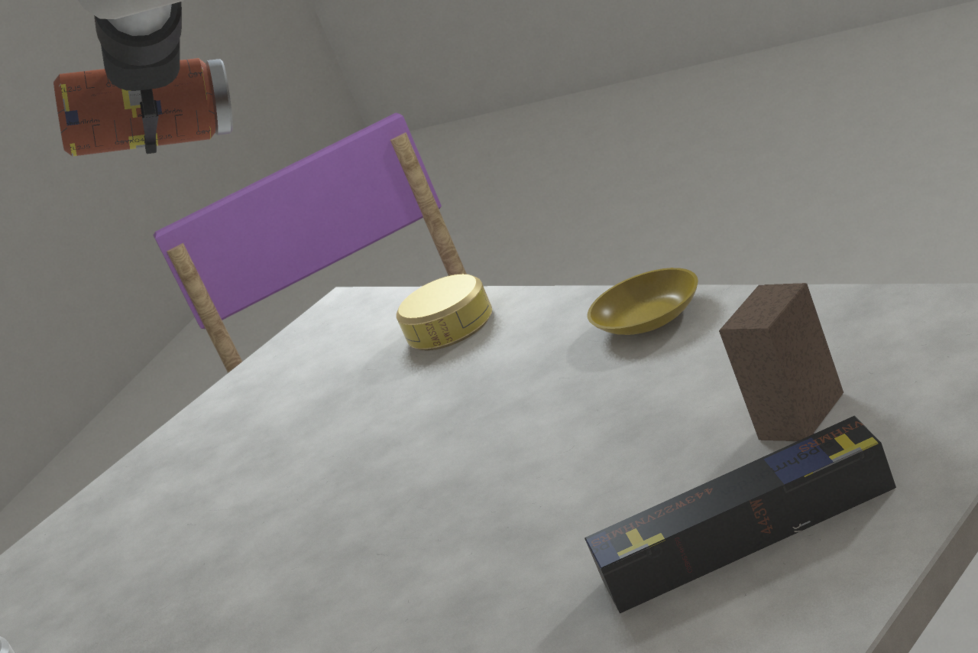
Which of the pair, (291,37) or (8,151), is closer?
(8,151)

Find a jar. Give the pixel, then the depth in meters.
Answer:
(118,112), 1.429 meters

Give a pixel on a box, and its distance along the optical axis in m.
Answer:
[740,512], 1.055 m

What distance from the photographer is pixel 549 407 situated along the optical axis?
4.428 ft

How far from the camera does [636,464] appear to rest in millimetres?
1219

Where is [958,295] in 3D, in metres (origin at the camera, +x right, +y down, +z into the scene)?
(0.350, -0.023, 1.259)

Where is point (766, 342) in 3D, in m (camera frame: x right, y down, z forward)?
(0.186, 0.010, 1.130)

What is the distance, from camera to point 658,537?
1.055 m

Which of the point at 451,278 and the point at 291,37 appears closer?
the point at 451,278

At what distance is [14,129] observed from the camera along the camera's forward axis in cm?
427.2

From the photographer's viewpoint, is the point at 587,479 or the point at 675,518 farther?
the point at 587,479

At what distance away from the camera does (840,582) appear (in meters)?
1.008

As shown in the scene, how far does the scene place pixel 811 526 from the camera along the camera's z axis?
1.069m

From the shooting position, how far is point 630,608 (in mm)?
1064

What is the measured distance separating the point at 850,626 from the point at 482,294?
64.2 cm

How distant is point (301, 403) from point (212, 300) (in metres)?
1.063

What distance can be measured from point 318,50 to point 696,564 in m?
4.578

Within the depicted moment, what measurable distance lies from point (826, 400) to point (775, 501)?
146 millimetres

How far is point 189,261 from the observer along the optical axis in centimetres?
253.1
